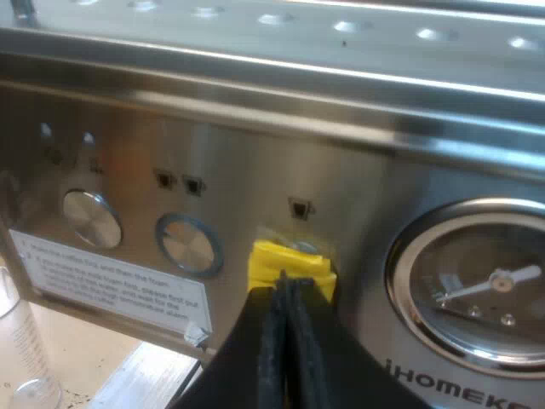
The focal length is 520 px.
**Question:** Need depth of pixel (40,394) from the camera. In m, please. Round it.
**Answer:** 0.40 metres.

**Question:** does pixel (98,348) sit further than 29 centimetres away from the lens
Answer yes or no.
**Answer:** yes

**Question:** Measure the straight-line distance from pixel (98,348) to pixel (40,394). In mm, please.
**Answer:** I'd say 60 millimetres.

